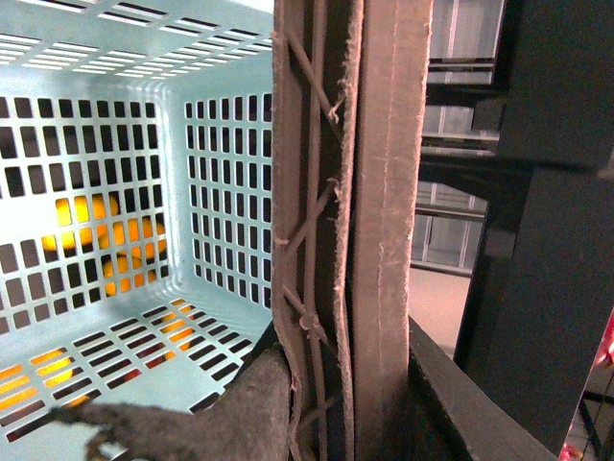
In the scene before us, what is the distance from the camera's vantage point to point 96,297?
35.4cm

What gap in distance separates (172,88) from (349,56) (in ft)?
1.070

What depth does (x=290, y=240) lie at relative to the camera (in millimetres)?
79

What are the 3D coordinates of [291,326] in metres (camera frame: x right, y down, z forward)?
(-0.003, 0.019, 0.079)

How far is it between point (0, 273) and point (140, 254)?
0.367 feet

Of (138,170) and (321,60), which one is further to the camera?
(138,170)

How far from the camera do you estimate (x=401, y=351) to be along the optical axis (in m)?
0.076

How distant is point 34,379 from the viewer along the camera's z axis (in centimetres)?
29.1

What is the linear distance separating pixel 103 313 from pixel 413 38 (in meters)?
0.371

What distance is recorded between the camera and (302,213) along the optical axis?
0.079 m

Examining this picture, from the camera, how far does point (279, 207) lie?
0.078 meters

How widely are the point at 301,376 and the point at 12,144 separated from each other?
31.1 cm

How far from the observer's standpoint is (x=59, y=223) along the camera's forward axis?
315 millimetres

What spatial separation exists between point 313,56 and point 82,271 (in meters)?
0.338

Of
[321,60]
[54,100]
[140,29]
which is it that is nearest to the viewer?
[321,60]

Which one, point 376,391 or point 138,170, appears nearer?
point 376,391

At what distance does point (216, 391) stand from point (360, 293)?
0.245 metres

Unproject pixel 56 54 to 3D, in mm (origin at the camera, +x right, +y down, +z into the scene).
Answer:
(-161, -116, 244)

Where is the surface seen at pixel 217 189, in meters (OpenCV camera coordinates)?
(-0.087, -0.044, 0.370)

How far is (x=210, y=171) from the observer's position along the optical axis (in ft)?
1.200

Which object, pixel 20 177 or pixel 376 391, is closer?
pixel 376 391

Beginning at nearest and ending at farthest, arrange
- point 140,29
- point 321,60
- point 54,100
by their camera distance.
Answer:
point 321,60 → point 140,29 → point 54,100

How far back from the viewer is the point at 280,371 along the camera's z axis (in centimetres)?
7.6
